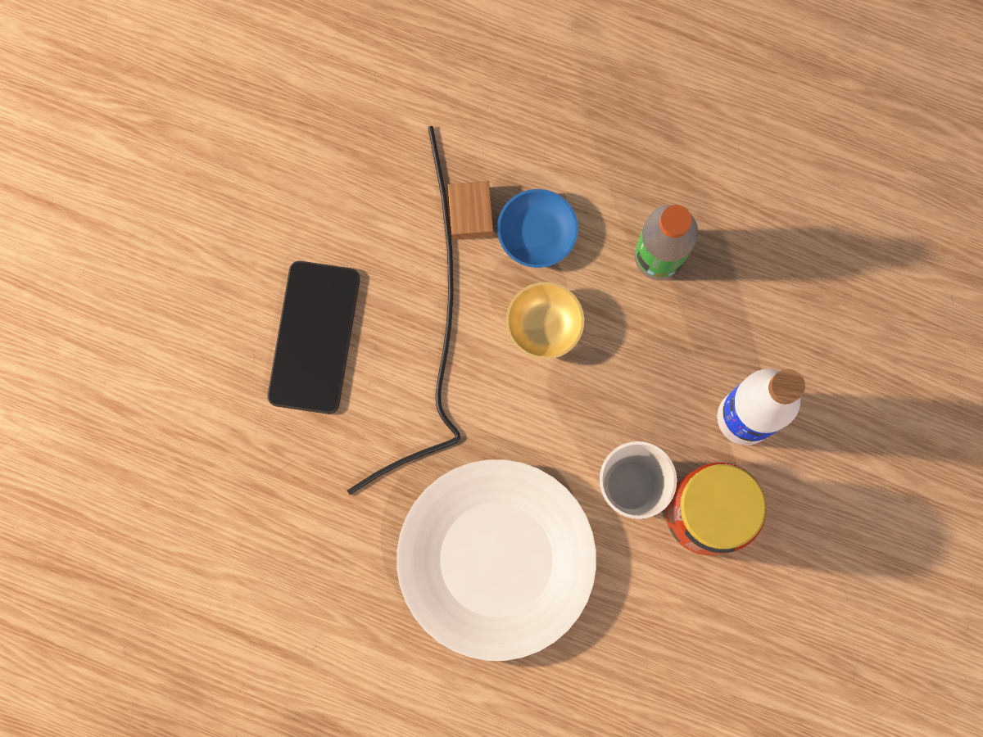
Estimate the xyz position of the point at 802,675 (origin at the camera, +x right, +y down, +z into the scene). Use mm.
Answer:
(320, 316, 1476)

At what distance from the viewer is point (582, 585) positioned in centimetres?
147.2

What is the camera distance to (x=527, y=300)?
152.7cm

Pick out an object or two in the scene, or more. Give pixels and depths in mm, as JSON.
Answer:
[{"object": "bowl", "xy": [545, 320], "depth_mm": 1532}, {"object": "jar", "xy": [717, 509], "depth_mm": 1390}]

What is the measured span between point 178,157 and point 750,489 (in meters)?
0.711

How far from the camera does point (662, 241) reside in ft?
4.673

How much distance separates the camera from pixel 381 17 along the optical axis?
1592mm

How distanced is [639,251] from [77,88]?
25.40 inches

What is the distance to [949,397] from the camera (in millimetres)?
1520

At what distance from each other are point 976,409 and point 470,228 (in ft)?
1.869

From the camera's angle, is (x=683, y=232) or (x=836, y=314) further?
(x=836, y=314)

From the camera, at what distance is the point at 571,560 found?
58.42 inches

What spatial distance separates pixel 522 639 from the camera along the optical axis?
4.814ft

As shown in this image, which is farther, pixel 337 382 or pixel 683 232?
pixel 337 382

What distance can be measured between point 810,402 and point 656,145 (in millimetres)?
325

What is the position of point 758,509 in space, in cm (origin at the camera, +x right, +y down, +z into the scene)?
(25.9, 13.7, 139.0)

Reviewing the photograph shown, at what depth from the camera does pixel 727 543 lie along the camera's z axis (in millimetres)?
1385
